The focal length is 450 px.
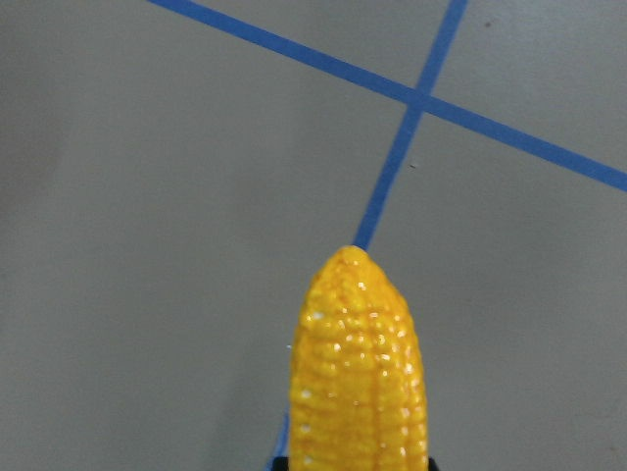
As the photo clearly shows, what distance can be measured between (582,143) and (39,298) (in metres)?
0.355

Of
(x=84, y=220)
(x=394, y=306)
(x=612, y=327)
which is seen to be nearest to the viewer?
(x=394, y=306)

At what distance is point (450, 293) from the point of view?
0.274 metres

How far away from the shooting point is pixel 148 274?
0.293m

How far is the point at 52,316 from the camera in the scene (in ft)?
0.981

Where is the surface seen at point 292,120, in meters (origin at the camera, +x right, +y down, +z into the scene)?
(-0.013, -0.071, 0.282)

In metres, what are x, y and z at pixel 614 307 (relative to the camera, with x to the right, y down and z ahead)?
(0.178, 0.044, 0.266)

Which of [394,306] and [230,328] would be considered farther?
[230,328]

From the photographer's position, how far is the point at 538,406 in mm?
271

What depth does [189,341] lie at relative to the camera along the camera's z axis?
0.957ft

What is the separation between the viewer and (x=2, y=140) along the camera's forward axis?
30.0cm

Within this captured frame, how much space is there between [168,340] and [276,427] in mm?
89

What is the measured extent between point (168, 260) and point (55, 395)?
4.74 inches

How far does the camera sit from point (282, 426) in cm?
28.8

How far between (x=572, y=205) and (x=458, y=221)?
6.7cm

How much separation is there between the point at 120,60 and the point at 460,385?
0.296 meters

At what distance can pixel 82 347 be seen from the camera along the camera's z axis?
0.977 ft

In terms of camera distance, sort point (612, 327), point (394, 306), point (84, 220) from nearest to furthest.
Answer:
point (394, 306) → point (612, 327) → point (84, 220)

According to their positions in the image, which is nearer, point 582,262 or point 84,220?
point 582,262

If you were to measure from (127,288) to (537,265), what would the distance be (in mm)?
256

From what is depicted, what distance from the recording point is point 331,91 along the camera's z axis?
0.279 meters

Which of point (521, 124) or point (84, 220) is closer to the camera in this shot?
point (521, 124)

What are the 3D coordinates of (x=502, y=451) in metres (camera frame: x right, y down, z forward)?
(0.114, 0.132, 0.273)
